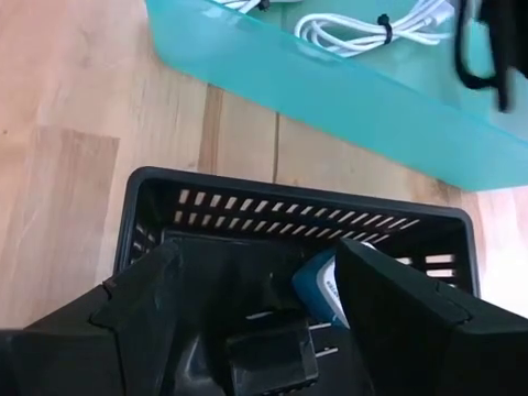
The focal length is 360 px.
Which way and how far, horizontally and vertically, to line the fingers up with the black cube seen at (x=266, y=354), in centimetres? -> 0.4 centimetres right, then 5.9 centimetres down
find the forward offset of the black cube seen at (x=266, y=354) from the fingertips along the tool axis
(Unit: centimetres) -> around 2.1 centimetres
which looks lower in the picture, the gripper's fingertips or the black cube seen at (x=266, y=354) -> the black cube seen at (x=266, y=354)
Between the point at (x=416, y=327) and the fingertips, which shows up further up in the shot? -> the fingertips
